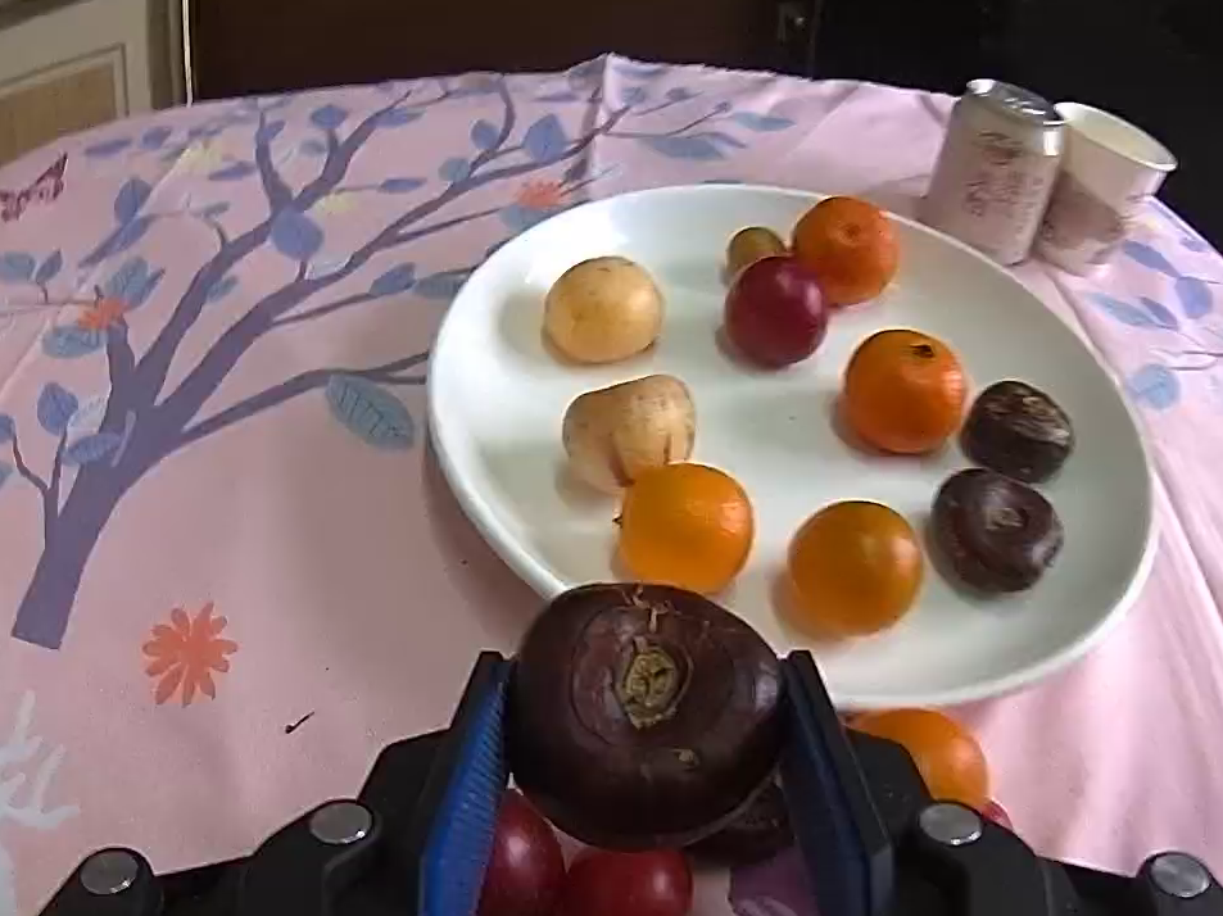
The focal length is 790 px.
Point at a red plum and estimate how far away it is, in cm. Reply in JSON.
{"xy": [773, 309], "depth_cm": 28.0}
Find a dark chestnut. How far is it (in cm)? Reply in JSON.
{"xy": [648, 715], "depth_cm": 10.6}
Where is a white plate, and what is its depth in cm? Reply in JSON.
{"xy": [1104, 586], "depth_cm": 21.0}
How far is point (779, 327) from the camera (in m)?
0.28
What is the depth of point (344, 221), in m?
0.36
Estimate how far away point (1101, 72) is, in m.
0.95
